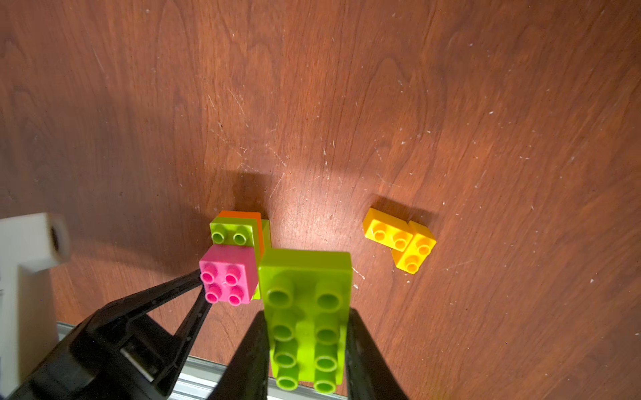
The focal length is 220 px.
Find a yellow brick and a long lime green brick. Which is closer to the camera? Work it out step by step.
Yellow brick: at (408, 260), depth ≈ 16.8 cm
Long lime green brick: at (305, 279), depth ≈ 7.5 cm
Comparison: 7.5 < 16.8
Closer to the camera: long lime green brick
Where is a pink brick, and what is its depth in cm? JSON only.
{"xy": [228, 263], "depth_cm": 15.0}
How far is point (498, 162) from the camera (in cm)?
15.7
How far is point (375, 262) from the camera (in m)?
0.20
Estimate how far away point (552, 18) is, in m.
0.13
